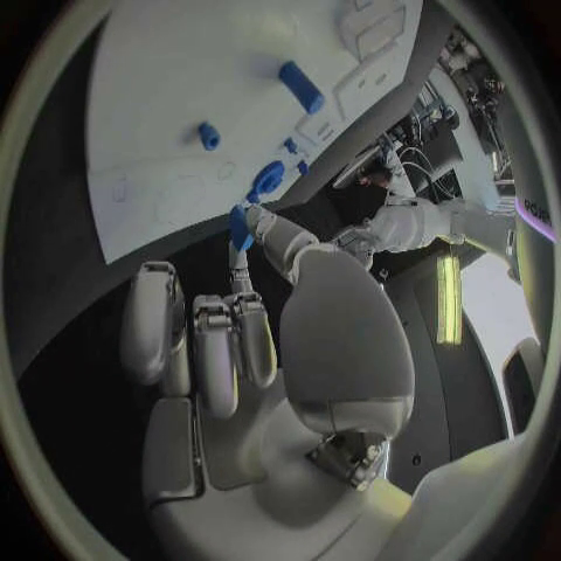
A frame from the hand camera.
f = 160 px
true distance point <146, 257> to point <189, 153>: 15.0 cm
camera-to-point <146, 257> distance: 17.6 cm
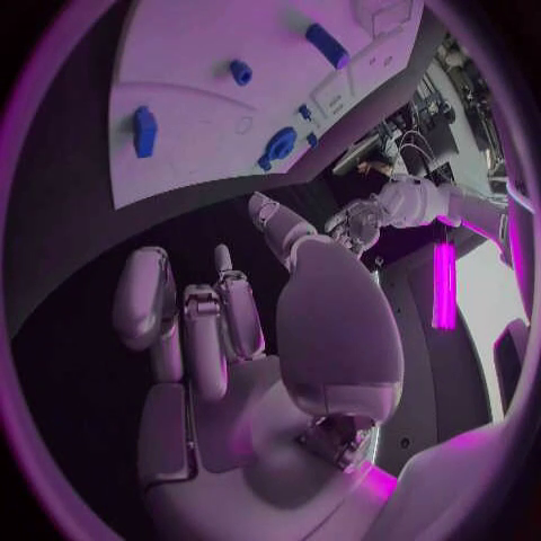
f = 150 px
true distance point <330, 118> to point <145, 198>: 34.2 cm
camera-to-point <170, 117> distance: 8.4 cm
